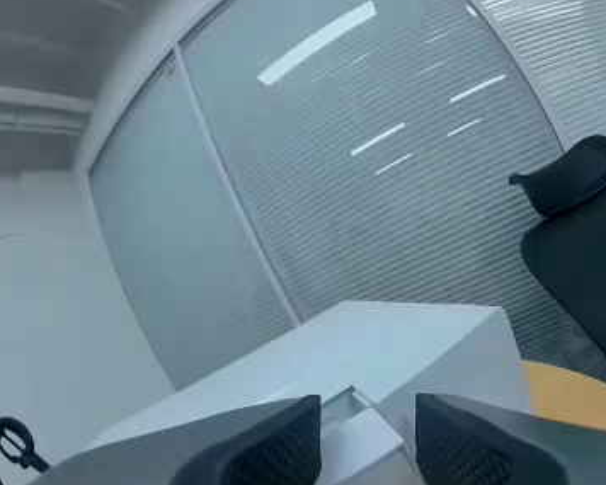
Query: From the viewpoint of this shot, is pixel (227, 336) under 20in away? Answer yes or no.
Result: No
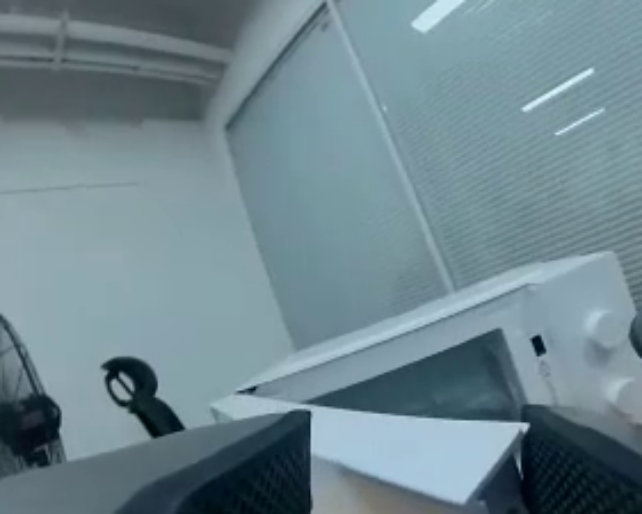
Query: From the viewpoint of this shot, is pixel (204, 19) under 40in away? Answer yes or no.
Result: No
